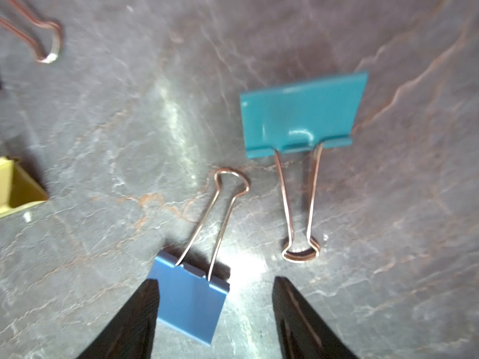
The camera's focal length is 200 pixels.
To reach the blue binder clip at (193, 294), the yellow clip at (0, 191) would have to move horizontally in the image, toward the right.
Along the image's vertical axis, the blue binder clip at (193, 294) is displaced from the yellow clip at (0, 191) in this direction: down.
